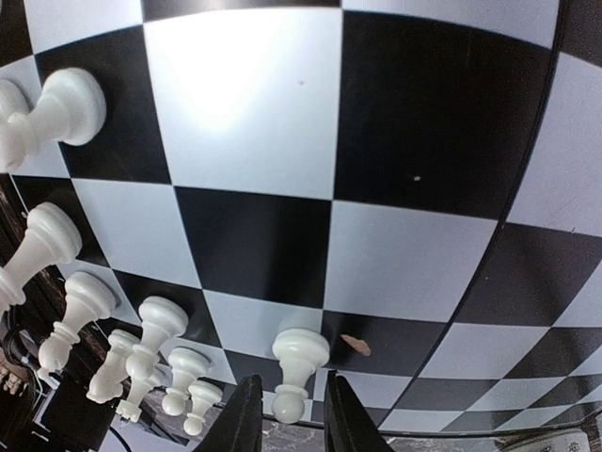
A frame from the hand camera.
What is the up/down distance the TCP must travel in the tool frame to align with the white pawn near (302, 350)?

up by 2.4 centimeters

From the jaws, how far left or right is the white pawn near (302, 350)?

right by 0.2 centimeters

